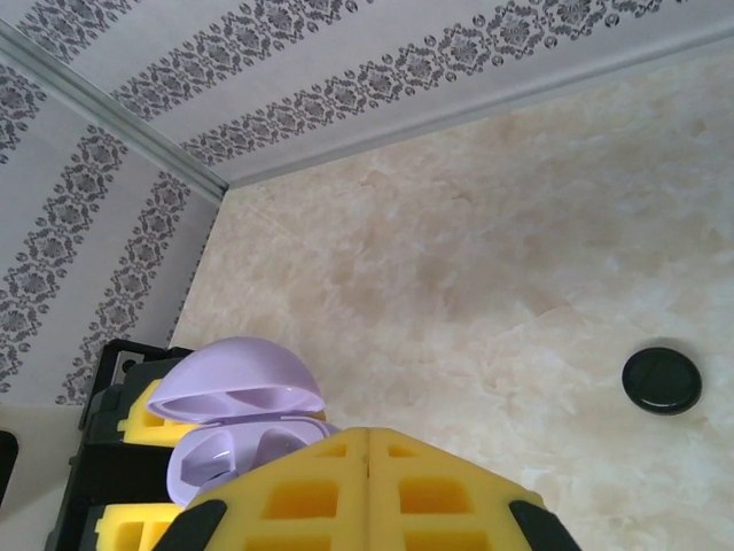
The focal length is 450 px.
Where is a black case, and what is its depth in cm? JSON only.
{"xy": [662, 380], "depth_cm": 32.0}
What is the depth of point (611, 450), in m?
0.34
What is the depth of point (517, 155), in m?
0.50
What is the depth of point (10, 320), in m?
0.64
